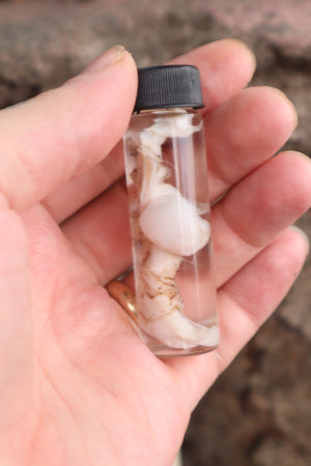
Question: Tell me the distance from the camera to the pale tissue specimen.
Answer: 20.1 cm

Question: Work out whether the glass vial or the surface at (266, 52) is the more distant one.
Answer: The surface at (266, 52)

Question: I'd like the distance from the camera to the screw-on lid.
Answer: 19.7 cm

